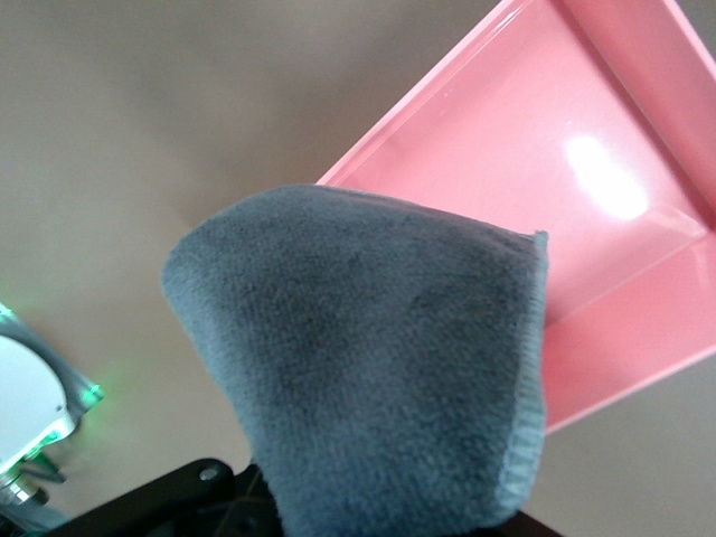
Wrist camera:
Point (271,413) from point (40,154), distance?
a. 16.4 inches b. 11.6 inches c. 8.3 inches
a.

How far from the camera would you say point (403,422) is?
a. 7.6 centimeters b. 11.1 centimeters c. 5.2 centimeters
b.

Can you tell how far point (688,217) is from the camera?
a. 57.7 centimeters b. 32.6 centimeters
b.

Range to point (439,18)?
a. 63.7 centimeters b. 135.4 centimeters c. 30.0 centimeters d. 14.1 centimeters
c.

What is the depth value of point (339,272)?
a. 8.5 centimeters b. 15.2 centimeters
b.

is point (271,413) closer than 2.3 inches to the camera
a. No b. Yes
a.

